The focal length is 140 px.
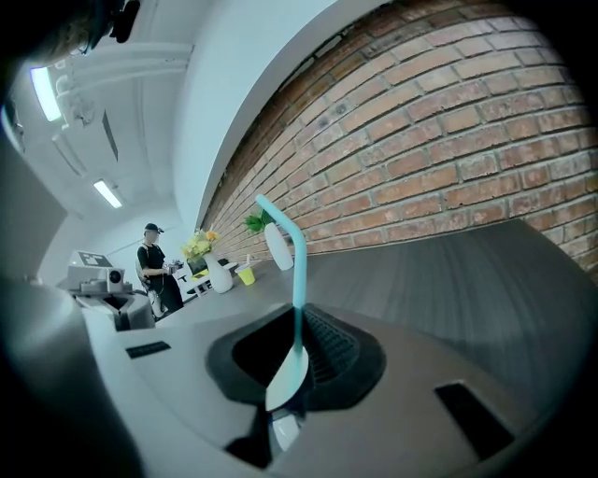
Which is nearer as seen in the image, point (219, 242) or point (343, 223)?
point (343, 223)

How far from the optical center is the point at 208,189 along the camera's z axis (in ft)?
3.28

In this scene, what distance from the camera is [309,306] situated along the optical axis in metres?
0.10

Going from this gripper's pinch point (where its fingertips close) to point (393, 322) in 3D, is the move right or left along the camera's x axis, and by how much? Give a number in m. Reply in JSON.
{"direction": "right", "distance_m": 0.145}

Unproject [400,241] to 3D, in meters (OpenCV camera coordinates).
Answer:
(0.307, 0.019, 0.375)

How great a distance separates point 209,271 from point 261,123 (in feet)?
2.46

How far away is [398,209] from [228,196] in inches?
43.27

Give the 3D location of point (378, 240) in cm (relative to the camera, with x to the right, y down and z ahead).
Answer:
(25.9, 1.7, 42.2)

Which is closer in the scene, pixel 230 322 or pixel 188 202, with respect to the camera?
pixel 230 322

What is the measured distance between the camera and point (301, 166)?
1.691 ft

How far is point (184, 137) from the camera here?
1.03m

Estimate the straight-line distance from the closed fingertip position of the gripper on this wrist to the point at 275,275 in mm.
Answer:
494

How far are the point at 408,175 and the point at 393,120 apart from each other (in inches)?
6.05

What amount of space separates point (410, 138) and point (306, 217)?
45.1cm

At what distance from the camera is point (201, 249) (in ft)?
1.83

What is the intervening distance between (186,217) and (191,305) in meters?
2.39

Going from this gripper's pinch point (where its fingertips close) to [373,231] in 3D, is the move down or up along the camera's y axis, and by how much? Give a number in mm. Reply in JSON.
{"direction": "up", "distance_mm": 64}

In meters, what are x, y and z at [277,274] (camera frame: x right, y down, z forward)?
(-0.094, 0.166, 0.585)

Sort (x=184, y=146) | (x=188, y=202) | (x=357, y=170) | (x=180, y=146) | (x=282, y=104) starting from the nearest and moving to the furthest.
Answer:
(x=357, y=170)
(x=282, y=104)
(x=184, y=146)
(x=180, y=146)
(x=188, y=202)

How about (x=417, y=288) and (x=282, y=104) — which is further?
(x=282, y=104)

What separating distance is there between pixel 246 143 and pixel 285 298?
2.583 ft

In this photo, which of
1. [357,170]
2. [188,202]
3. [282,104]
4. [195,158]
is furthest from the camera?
[188,202]

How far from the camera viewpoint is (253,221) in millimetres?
577

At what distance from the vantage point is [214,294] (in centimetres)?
64.7

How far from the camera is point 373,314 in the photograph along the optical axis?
19.9cm

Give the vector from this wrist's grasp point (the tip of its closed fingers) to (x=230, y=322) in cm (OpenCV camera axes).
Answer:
(-18.1, 18.6, 22.1)

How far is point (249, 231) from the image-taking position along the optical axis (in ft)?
3.26
